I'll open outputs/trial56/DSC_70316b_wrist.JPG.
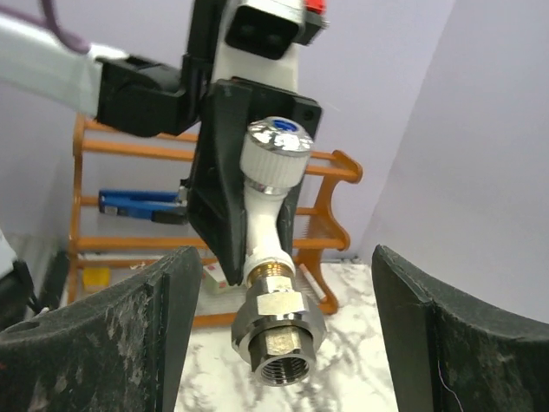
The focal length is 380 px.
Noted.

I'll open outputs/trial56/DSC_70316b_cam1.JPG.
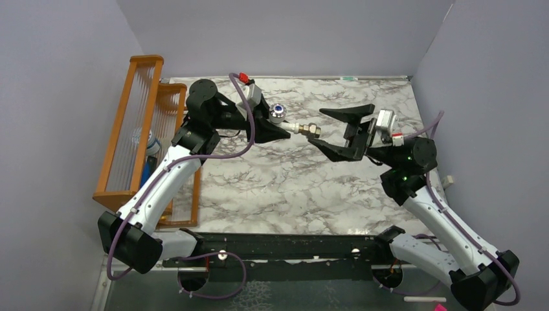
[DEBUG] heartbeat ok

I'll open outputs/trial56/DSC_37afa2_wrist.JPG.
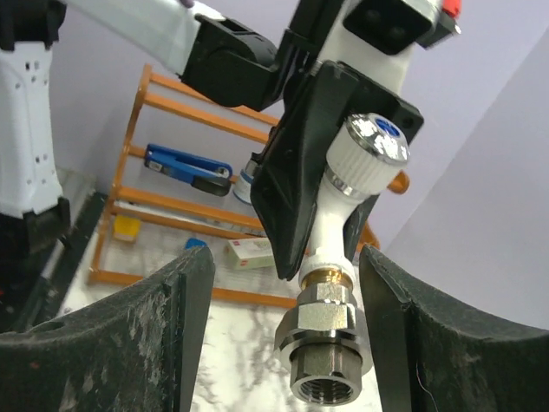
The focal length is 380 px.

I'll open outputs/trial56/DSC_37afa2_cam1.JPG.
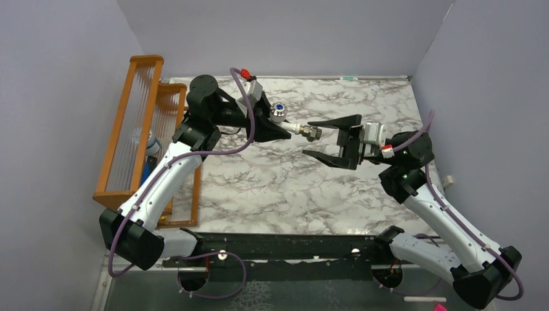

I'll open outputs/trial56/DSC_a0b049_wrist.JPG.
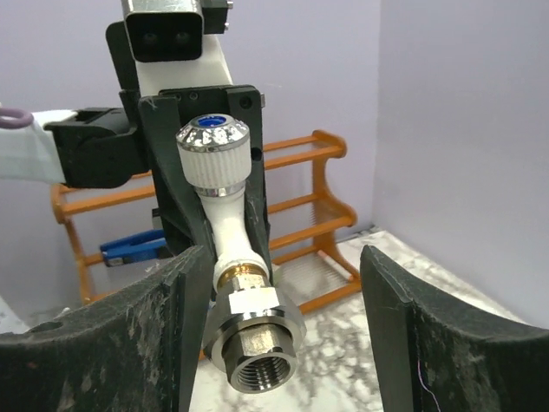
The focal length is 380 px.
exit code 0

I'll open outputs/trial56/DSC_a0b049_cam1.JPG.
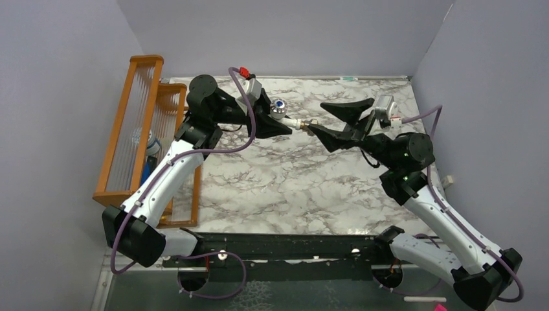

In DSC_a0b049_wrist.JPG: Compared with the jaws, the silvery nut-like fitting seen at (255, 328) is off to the left.
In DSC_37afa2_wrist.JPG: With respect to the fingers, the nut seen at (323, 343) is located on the right.
